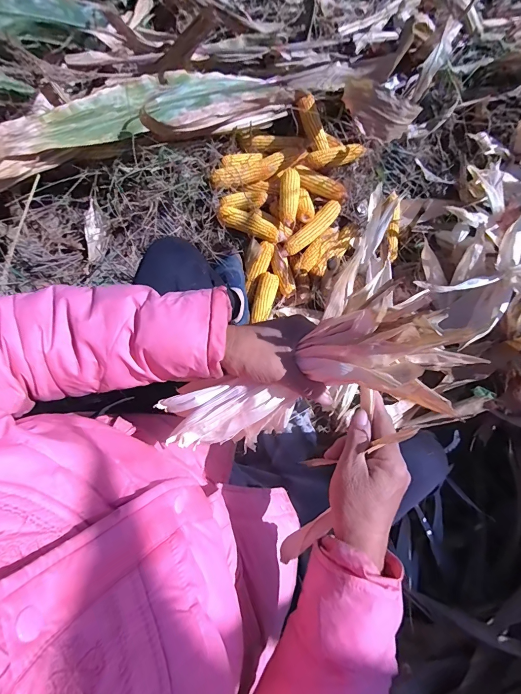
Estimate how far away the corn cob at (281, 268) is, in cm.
94.7
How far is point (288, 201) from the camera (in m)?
0.885
